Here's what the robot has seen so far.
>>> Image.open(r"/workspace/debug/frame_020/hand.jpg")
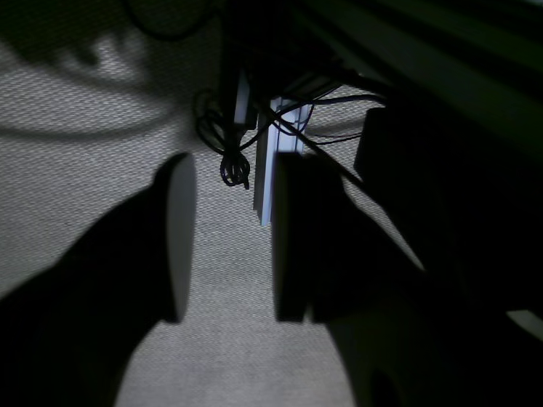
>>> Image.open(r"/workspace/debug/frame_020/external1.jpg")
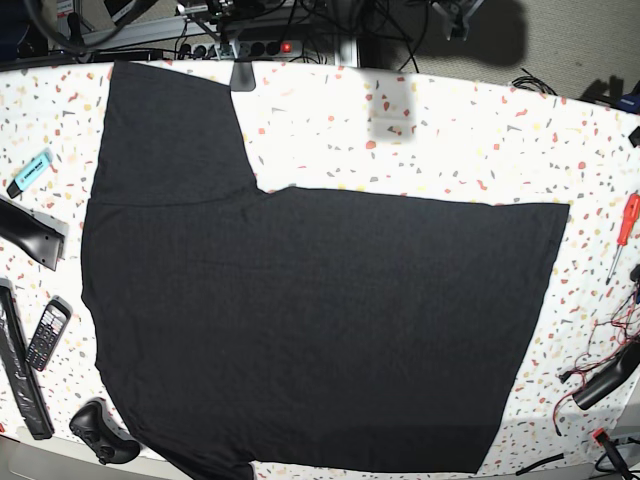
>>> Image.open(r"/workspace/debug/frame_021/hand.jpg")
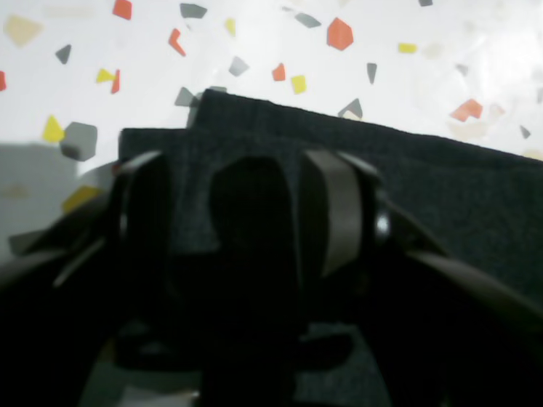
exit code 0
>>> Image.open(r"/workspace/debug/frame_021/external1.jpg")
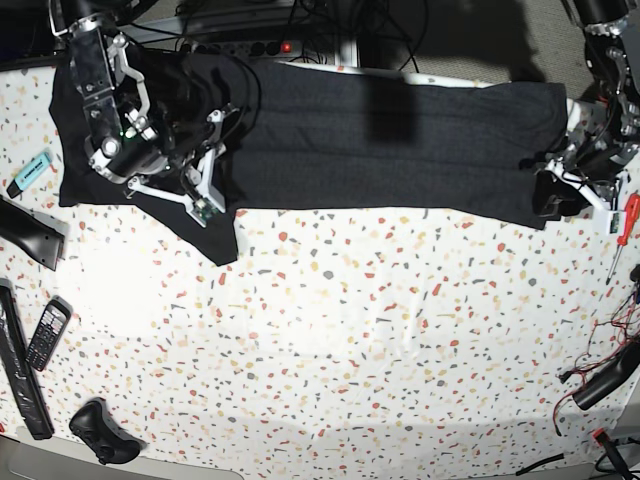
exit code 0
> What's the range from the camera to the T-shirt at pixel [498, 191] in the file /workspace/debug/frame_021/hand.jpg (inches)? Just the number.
6
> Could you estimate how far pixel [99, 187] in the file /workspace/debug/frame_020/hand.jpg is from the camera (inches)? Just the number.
24
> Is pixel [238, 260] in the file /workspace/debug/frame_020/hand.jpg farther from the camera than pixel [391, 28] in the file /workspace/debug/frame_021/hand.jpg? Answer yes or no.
Yes.
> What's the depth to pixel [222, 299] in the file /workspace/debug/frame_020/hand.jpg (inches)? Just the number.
30
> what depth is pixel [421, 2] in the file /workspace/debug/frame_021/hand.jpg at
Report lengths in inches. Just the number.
7
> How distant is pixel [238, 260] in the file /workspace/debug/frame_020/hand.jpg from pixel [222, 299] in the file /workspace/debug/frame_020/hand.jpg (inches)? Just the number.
4
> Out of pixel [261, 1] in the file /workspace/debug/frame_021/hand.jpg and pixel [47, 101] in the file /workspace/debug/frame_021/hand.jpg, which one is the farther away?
pixel [261, 1] in the file /workspace/debug/frame_021/hand.jpg
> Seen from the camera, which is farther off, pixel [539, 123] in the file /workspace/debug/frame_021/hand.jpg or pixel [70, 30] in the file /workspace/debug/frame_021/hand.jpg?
pixel [539, 123] in the file /workspace/debug/frame_021/hand.jpg
